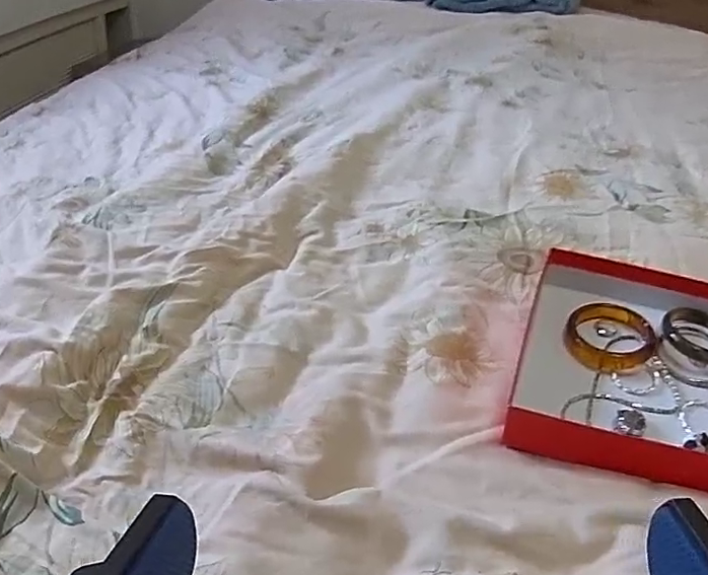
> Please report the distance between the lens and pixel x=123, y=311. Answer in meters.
0.518 m
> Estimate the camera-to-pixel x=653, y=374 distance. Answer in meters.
0.448 m
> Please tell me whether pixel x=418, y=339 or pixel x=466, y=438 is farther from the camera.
pixel x=418, y=339
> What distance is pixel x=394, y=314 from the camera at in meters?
0.526 m
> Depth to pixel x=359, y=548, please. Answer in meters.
0.340 m
